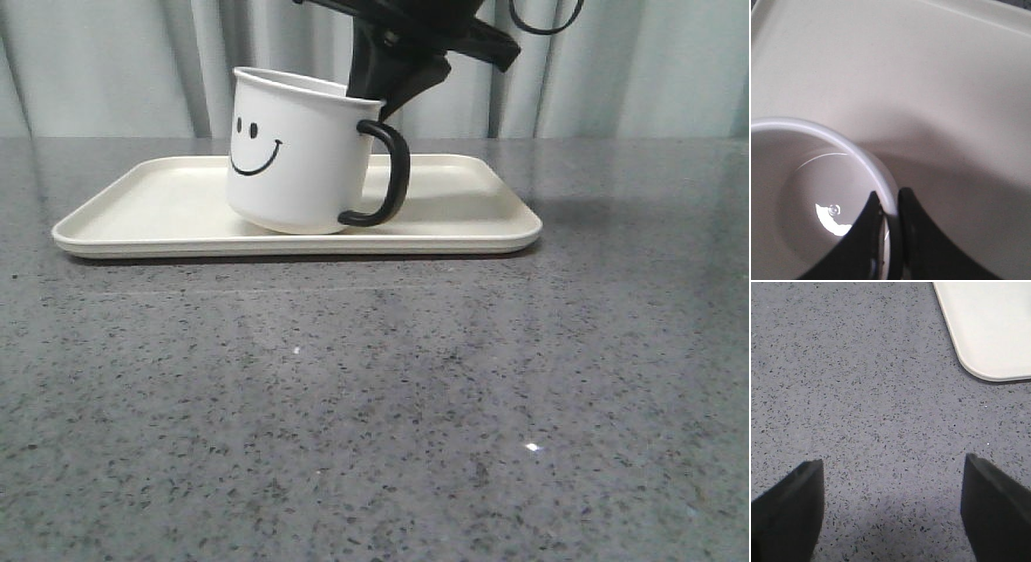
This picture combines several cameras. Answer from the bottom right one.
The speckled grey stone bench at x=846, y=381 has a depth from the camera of 30.1 cm.
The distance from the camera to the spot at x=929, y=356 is 32.1 cm.
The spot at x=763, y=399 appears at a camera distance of 28.8 cm.
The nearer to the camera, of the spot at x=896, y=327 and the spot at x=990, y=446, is the spot at x=990, y=446.
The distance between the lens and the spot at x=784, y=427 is 27.4 cm.
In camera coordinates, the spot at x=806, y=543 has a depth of 10.0 cm.
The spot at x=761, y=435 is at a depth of 27.0 cm.
